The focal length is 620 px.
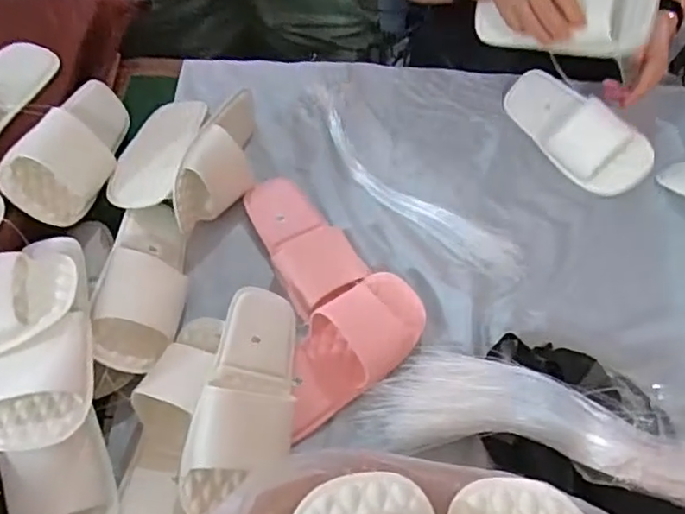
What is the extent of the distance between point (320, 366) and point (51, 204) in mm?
349

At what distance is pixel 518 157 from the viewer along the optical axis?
0.870 m

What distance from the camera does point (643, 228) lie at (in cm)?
80.6

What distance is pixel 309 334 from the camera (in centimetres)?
67.5

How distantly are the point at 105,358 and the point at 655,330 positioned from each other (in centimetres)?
62.3

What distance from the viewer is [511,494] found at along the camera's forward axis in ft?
1.250

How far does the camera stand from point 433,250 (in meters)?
0.767

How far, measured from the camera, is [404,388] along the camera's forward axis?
642 mm

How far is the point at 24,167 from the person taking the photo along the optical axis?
0.672 meters

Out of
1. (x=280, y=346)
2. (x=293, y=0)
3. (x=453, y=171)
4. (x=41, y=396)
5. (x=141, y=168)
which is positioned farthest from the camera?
(x=293, y=0)

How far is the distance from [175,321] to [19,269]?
6.57 inches

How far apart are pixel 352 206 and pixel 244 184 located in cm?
14.4

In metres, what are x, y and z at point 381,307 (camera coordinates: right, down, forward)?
(0.042, 0.054, 0.667)

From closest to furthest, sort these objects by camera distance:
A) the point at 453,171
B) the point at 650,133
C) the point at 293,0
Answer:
1. the point at 453,171
2. the point at 650,133
3. the point at 293,0

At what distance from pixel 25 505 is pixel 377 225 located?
488 millimetres

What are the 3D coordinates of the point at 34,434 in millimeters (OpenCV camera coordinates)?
(-269, 155, 539)

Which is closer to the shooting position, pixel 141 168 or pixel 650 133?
pixel 141 168

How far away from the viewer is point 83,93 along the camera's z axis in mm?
770

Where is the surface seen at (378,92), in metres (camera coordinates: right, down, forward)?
(0.055, -0.248, 0.931)

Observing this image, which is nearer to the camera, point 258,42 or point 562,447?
point 562,447

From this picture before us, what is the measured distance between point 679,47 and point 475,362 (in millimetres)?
2070

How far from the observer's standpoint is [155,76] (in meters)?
0.942

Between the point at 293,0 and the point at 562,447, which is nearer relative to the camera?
the point at 562,447
